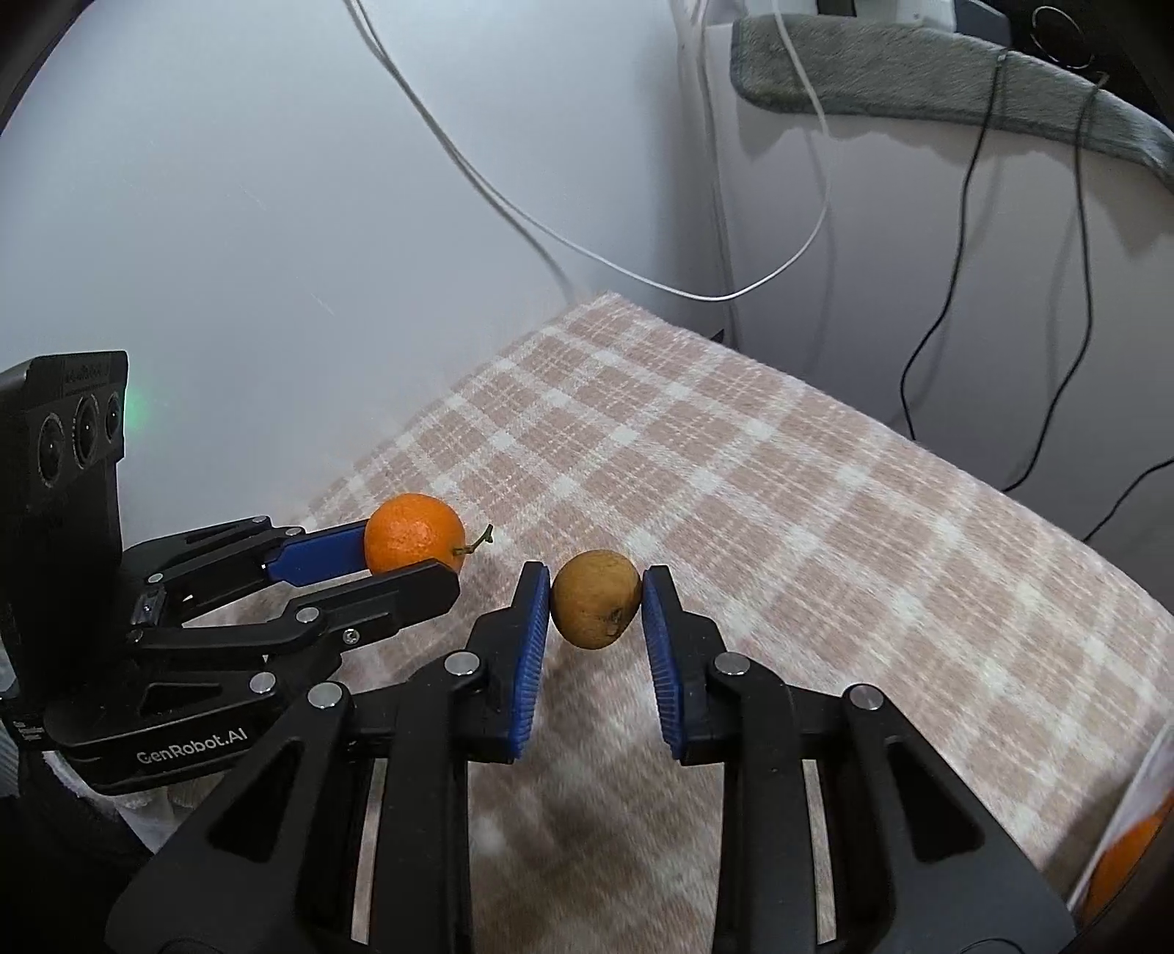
Estimate depth: the tangerine. (Unit: centimeters)
14 centimeters
distance camera the small brown-yellow fruit
(Unit: centimeters)
11 centimeters
what is distance between the cloth at (807, 529) and the tangerine at (412, 539)
(Unit: centimeters)
14 centimeters
